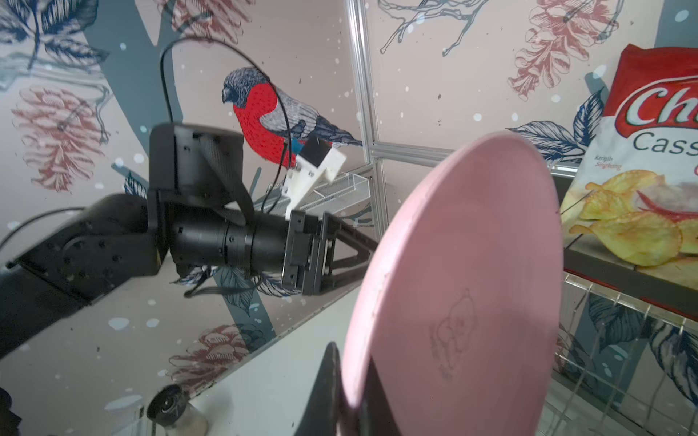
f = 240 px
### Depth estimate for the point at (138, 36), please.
about 44.9 cm

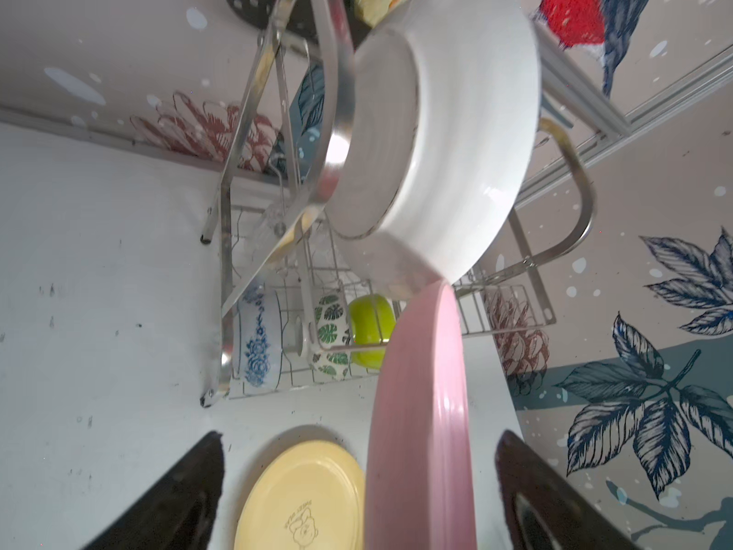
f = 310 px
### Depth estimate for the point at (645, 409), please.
about 64.5 cm

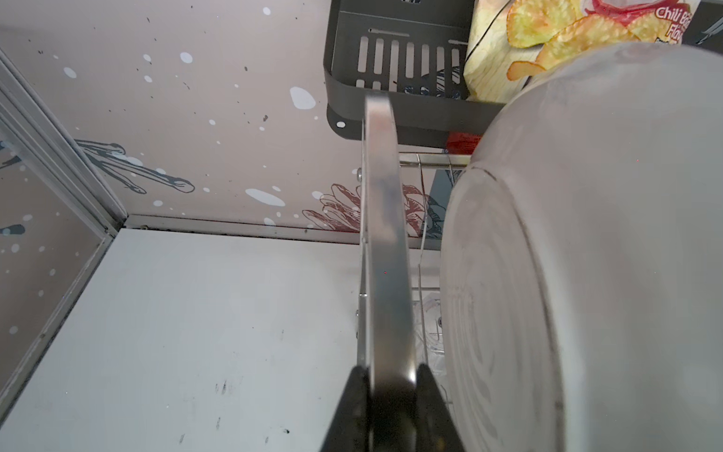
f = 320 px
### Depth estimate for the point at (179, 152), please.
about 49.1 cm

